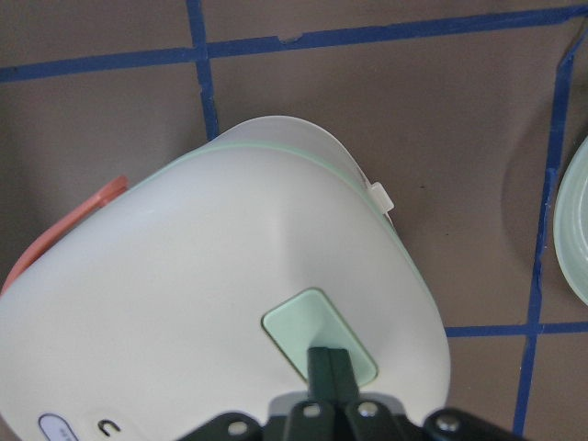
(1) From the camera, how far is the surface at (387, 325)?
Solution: 0.154 m
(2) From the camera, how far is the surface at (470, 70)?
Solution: 0.286 m
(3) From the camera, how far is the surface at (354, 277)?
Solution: 0.149 m
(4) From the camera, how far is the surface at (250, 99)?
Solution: 0.301 m
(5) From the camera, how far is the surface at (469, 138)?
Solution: 0.302 m
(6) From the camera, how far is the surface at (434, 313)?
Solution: 0.169 m
